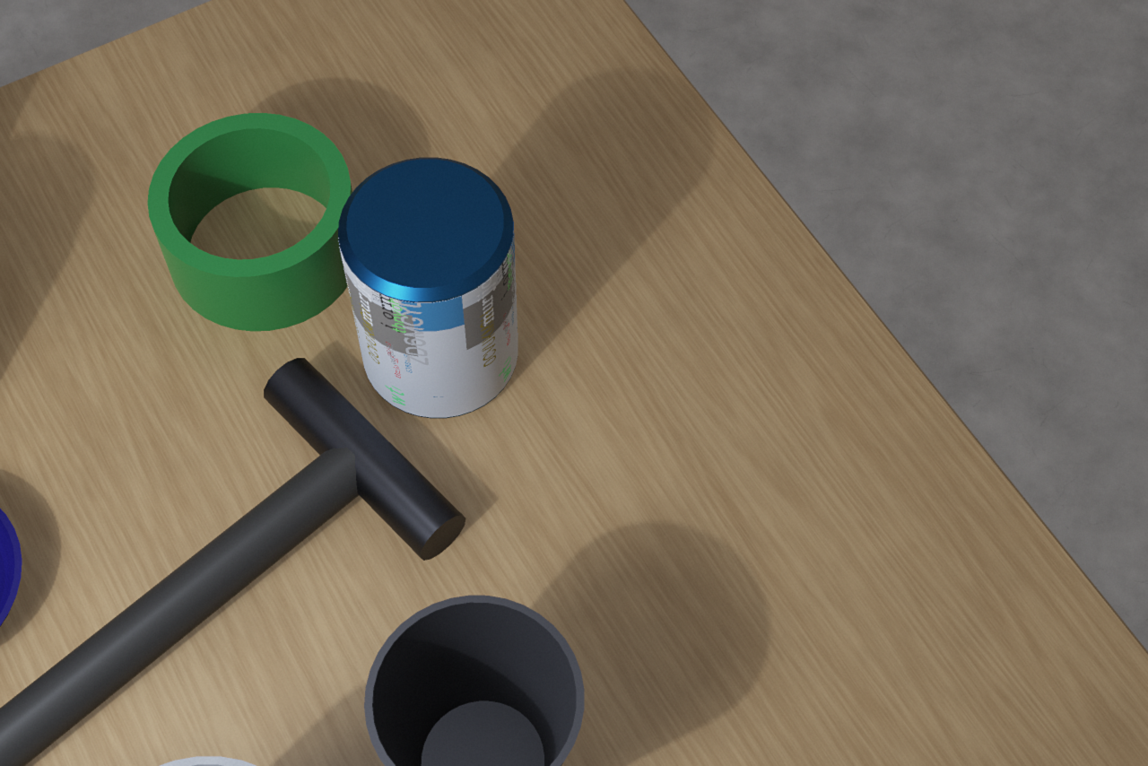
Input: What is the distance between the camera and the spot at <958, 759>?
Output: I'd say 0.671 meters.
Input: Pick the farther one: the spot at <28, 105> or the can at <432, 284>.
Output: That would be the spot at <28, 105>.
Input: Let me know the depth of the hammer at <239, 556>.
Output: Estimated at 0.686 meters.
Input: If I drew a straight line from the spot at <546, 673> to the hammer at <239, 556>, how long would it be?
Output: Somewhere around 0.150 meters.
